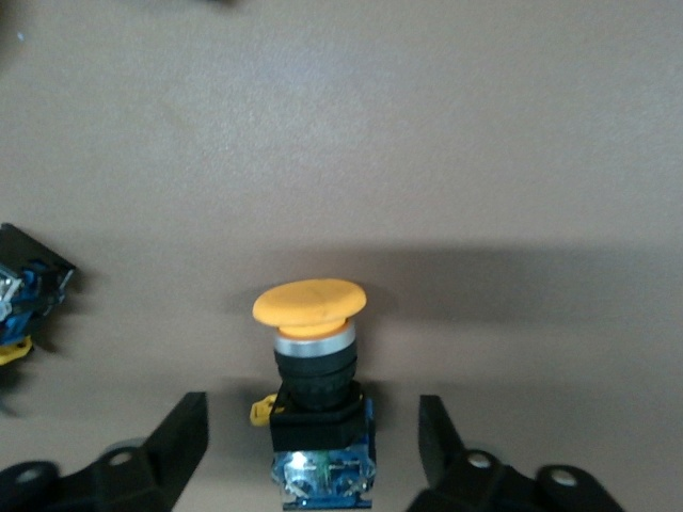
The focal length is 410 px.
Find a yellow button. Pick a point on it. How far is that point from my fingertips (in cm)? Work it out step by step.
Where the fingertips would meet: at (317, 407), depth: about 16.4 cm
Yellow button: at (312, 308), depth: about 13.4 cm
Forward = object depth - fingertip depth = 13.4 - 16.4 = -3.0 cm
Right of the fingertips: about 0.0 cm
Down from the fingertips: about -4.3 cm
Straight-line distance = sqrt(forward^2 + right^2 + down^2) = sqrt((-3.0)^2 + 0.0^2 + (-4.3)^2) = 5.2 cm
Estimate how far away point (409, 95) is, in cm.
15.0
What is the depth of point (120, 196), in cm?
16.2
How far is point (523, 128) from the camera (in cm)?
14.9
